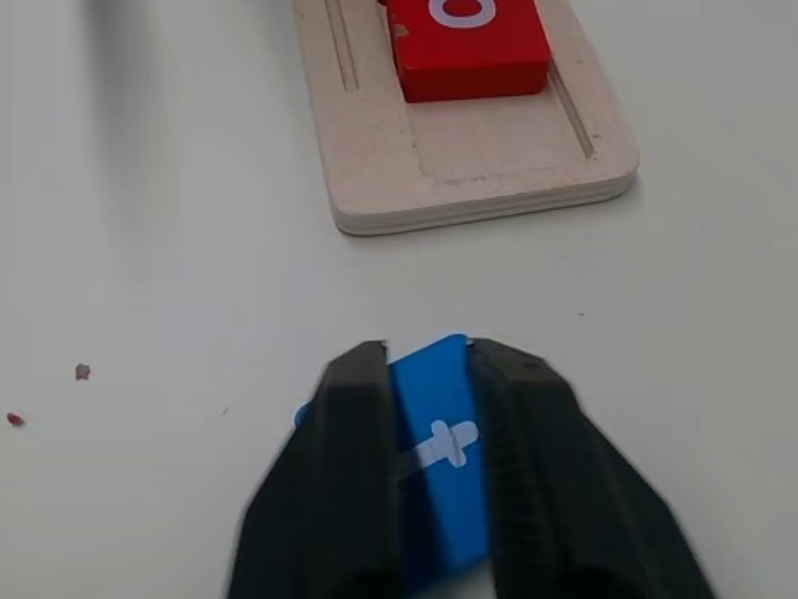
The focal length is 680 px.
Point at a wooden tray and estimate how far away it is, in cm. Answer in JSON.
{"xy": [406, 166], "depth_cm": 13.8}
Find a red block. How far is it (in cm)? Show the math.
Pixel: (466, 33)
Edge pixels: (393, 39), (542, 29)
Size in pixels = sqrt((542 - 393)^2 + (39 - 29)^2) = 149 px
Actual size: about 3.2 cm
Depth = focal length * actual size / size in pixels = 680 * 3.2 / 149 = 14.6 cm
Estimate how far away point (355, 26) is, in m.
0.156
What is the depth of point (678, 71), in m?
0.158
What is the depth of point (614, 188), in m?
0.138
